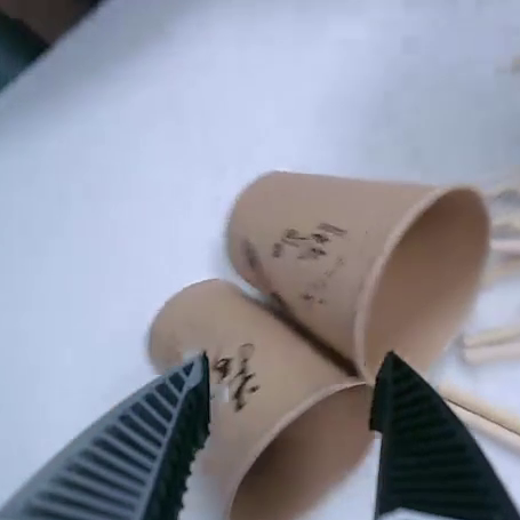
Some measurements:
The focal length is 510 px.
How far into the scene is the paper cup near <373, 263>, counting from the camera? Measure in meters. 0.149
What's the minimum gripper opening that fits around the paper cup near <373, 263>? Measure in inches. 2.4
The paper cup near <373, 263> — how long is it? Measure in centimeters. 9.4
